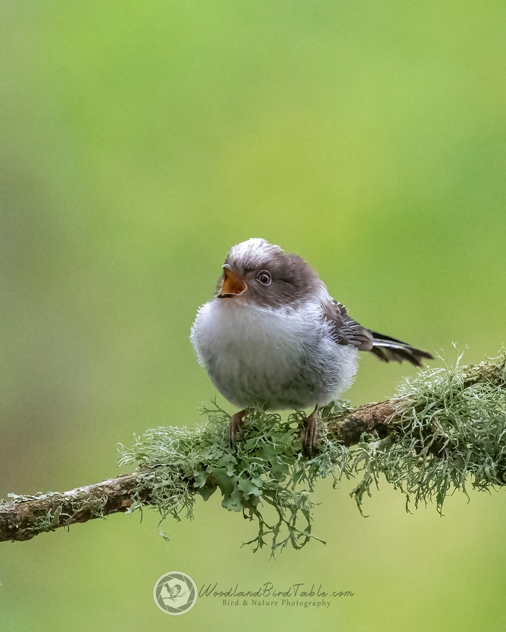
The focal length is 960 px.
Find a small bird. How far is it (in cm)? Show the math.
Pixel: (282, 337)
Endpoints: (215, 295), (420, 365)
Span in pixels = sqrt((420 - 215)^2 + (365 - 295)^2) = 217 px
Actual span: about 6.0 cm
Distance = focal length * actual span / span in pixels = 960 * 6.0 / 217 = 26.5 cm
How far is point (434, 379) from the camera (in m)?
0.261
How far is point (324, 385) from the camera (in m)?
0.270
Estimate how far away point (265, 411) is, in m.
0.274
